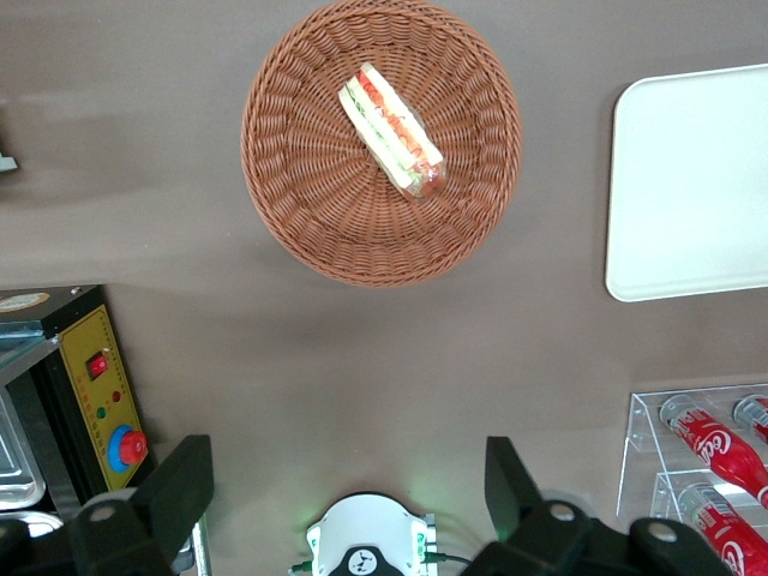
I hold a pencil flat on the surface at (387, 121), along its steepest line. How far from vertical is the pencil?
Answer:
49°
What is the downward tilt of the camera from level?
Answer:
70°
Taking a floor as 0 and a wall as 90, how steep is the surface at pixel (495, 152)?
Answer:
66°
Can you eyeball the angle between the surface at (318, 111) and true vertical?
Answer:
83°
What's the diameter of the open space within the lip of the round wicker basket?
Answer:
27.3 centimetres
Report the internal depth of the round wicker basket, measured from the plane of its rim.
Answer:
4.5 centimetres
